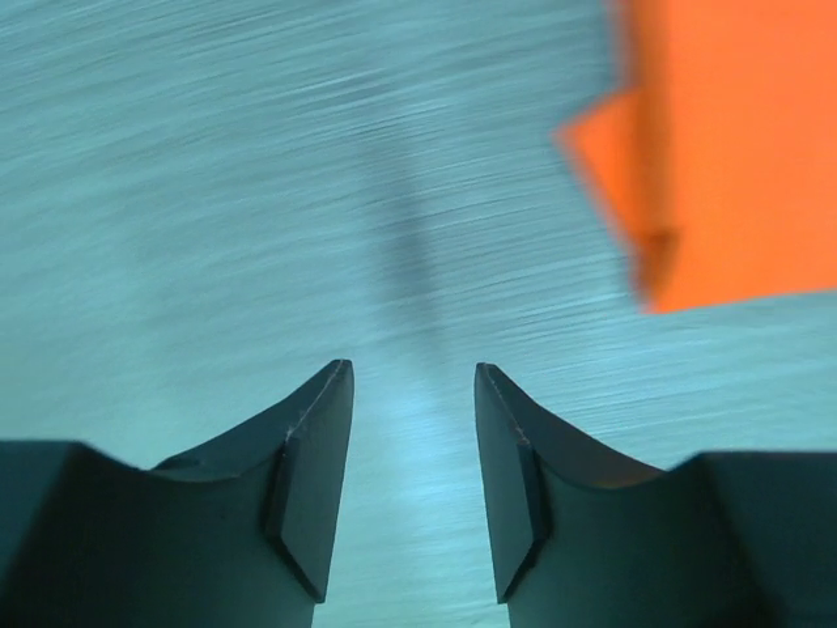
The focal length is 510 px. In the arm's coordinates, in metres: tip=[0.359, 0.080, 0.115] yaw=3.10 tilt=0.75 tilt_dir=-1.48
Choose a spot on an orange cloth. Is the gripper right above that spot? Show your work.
Orange cloth: at (710, 156)
Where the gripper would land: (439, 323)
Error right in the picture ~ 0.117 m
Error up in the picture ~ 0.077 m
Picture right, in the arm's axes = (cos(yaw), sin(yaw)) = (cos(3.10), sin(3.10)) = (-0.999, 0.042)
Picture up, in the arm's axes = (-sin(yaw), cos(yaw)) = (-0.042, -0.999)
Move = error right * picture right + error up * picture up = 0.117 * (-0.999, 0.042) + 0.077 * (-0.042, -0.999) = (-0.120, -0.072) m
Target = tip + move = (0.359, 0.080) + (-0.120, -0.072) = (0.239, 0.008) m
Length of the move = sqrt((-0.120)**2 + (-0.072)**2) = 0.140 m
Lined up (within 0.02 m)? 0.140 >= 0.02, so no
